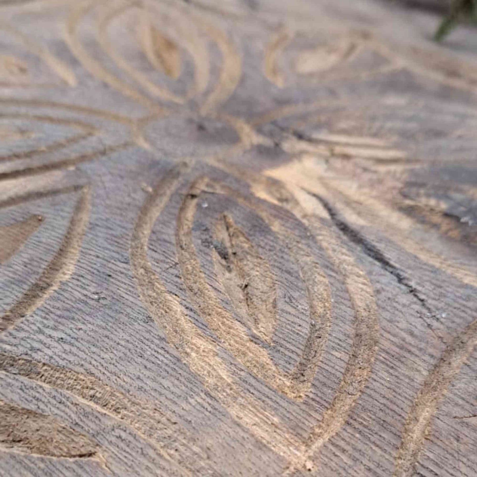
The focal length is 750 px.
Tell me how wide the carved leaf shape at (245,278) is. Answer: 1.8 centimeters
Let me know the depth of the carved leaf shape at (245,278). Answer: 28.1 centimeters
